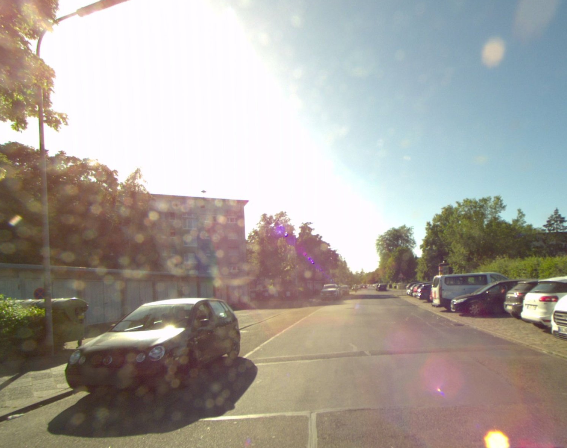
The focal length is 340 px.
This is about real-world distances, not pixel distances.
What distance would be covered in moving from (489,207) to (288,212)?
38874 mm

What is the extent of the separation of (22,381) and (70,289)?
36.8ft

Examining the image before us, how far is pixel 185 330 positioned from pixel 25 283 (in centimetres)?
1219

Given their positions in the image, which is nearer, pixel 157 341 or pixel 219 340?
pixel 157 341

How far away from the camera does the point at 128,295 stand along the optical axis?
68.6 feet

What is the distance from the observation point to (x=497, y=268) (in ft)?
81.9

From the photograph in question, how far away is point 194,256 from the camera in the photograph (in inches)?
2470

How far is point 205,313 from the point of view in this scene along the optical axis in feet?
23.1

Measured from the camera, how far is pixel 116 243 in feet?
132

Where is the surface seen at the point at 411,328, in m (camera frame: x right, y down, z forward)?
(4.66, 3.74, 11.50)

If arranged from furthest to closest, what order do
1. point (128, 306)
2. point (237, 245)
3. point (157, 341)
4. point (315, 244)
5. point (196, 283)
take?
point (237, 245) > point (315, 244) > point (196, 283) > point (128, 306) > point (157, 341)

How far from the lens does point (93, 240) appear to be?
34092 mm

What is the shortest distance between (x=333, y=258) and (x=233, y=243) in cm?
1708

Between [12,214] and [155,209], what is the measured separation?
31.9 metres

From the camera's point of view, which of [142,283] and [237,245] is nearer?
[142,283]

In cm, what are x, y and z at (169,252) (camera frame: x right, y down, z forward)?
(-1701, 485, 5626)

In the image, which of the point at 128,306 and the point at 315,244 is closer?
the point at 128,306

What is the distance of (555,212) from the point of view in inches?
2737

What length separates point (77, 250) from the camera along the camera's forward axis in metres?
34.5

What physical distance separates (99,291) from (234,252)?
40269 millimetres

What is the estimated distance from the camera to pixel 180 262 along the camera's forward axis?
2220 inches

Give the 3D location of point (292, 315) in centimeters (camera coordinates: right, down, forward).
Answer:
(56, 543, 2011)

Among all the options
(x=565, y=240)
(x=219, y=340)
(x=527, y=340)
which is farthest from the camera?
(x=565, y=240)
